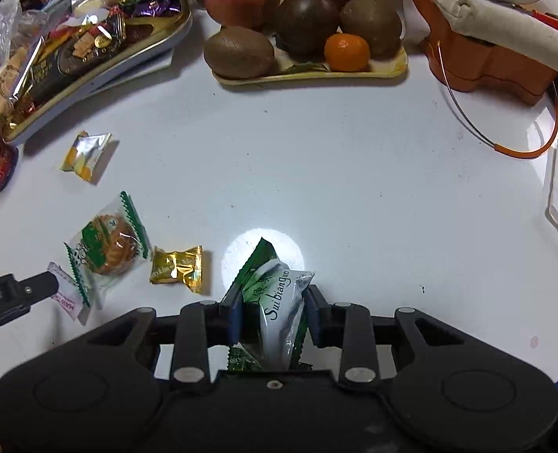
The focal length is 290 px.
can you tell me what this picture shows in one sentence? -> a black gripper is holding a wrapped snack over a white table, with more small wrapped items, some fruit and a tray of packets around it.
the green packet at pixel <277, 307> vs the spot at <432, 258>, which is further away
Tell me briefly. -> That would be the spot at <432, 258>.
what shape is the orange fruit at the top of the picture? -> it's round, a bit like a ball.
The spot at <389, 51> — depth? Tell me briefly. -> That's 23.3 cm.
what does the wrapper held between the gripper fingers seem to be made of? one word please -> plastic
